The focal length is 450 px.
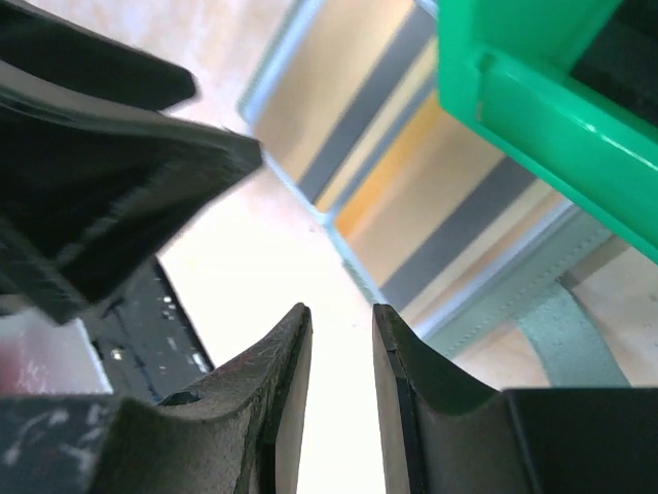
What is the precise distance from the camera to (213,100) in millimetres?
245

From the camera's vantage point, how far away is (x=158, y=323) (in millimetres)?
303

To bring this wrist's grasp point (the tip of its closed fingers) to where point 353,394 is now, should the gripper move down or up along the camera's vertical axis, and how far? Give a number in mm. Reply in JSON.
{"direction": "down", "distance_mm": 47}

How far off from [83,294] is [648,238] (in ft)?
0.502

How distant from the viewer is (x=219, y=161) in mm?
154

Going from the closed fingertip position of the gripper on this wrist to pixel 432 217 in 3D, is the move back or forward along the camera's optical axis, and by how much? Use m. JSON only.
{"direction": "forward", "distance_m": 0.020}

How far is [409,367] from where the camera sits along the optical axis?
0.089 meters

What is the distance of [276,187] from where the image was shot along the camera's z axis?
0.728 feet

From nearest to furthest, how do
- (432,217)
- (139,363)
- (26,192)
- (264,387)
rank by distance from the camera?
(264,387) < (26,192) < (432,217) < (139,363)

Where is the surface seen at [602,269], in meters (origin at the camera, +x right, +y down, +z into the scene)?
(0.085, 0.007, 0.133)

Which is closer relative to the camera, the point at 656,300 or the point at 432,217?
the point at 656,300

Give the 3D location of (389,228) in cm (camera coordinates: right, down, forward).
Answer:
(2.5, -0.7, 18.1)

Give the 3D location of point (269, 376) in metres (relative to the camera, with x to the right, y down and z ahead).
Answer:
(-0.011, 0.025, 0.086)

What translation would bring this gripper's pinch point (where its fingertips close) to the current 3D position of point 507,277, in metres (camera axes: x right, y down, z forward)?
(0.058, -0.011, 0.004)

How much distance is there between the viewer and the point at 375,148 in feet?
0.595

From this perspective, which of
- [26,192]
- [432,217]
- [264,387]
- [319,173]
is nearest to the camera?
[264,387]

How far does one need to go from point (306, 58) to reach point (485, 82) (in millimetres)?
114

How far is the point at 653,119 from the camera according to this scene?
119mm

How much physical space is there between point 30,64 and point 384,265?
145 millimetres

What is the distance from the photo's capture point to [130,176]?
13.6 cm

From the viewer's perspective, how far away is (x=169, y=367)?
0.983ft

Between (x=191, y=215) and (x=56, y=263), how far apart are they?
4.7 centimetres

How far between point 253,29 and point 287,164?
7.0 centimetres

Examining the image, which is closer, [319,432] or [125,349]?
[319,432]

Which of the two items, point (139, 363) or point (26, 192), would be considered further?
point (139, 363)

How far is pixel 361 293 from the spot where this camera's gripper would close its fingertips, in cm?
4.7

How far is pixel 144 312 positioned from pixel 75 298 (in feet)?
0.622
